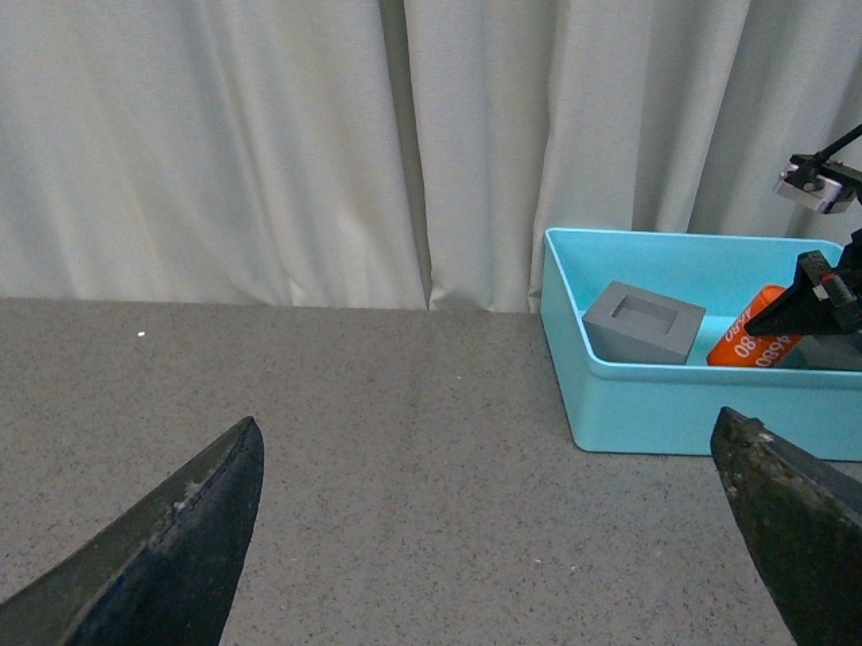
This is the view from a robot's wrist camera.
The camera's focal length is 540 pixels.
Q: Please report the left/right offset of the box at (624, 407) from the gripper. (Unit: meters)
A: 0.140 meters to the right.
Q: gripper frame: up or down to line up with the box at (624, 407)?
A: It's down.
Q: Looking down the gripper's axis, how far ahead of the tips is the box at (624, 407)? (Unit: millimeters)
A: Close to 251 millimeters.
